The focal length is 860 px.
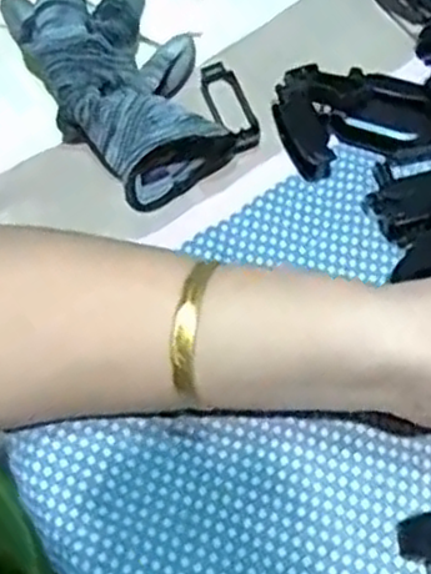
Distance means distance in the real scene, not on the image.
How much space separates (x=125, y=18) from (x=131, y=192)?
4.10 inches

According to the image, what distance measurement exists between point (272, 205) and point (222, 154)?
0.114 ft

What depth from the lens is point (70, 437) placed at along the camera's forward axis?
350 millimetres

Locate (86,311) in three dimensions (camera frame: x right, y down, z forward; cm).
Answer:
(-4.8, 0.9, 32.0)

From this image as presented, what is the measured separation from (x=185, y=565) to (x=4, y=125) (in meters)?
0.29

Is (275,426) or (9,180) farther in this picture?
(9,180)

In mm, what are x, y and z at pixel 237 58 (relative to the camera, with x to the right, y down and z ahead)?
(12, -118, 436)

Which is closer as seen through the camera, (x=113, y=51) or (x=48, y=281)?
(x=48, y=281)

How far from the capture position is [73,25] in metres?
0.42

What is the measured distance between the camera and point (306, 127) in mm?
400

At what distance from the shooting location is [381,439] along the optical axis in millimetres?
344

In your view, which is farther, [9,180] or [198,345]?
[9,180]

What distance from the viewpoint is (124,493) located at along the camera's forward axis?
0.34 m

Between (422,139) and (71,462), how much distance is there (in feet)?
0.70

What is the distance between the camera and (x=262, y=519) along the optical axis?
1.091 ft

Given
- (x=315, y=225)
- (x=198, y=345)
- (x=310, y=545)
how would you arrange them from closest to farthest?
(x=198, y=345) < (x=310, y=545) < (x=315, y=225)

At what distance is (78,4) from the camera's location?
0.42 m

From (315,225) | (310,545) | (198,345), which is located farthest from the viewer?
(315,225)

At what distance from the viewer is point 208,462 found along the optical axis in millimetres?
344

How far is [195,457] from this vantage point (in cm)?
34.5

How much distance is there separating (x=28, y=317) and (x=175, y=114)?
4.28 inches

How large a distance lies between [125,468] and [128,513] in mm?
17

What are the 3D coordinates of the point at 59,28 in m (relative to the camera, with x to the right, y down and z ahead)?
(-0.077, -0.127, 0.415)
